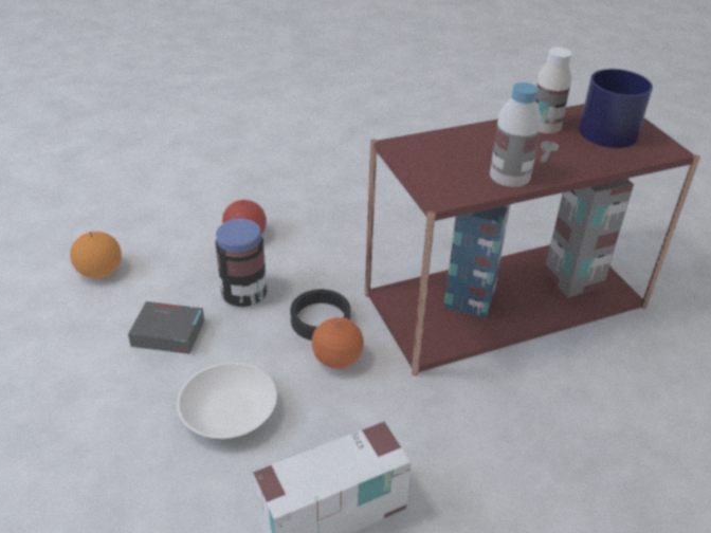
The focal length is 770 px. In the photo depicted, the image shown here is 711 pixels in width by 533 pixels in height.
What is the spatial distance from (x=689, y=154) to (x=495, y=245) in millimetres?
294

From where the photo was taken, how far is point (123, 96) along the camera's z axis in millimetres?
1722

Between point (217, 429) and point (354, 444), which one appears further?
point (217, 429)

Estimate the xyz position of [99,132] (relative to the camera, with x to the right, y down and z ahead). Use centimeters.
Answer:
(-52.2, -27.4, 160.1)

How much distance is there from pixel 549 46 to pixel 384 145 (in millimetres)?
1147

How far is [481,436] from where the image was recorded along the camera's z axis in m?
1.021

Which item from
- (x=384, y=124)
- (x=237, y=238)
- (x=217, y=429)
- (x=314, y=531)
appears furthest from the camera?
(x=384, y=124)

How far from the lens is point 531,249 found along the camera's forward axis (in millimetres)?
1315

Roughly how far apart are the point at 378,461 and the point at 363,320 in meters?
0.342

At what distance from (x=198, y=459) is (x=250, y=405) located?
10.2cm

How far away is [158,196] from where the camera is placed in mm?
1432

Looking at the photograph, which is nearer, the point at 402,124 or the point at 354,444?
the point at 354,444

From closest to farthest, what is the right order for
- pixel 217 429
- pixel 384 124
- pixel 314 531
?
pixel 314 531 < pixel 217 429 < pixel 384 124

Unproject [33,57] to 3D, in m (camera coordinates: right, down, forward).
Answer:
(-0.761, -0.495, 1.858)

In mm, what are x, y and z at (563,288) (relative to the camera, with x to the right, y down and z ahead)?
(335, 35, 1224)

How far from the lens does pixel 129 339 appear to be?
1126mm

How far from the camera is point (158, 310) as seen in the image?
3.797ft

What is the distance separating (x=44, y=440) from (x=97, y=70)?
107.6 cm

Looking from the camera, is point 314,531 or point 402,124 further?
point 402,124

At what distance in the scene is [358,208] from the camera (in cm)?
141.6

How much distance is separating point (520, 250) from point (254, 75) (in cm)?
83.0

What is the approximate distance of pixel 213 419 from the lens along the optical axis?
1.032 meters

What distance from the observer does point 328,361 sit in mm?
1075
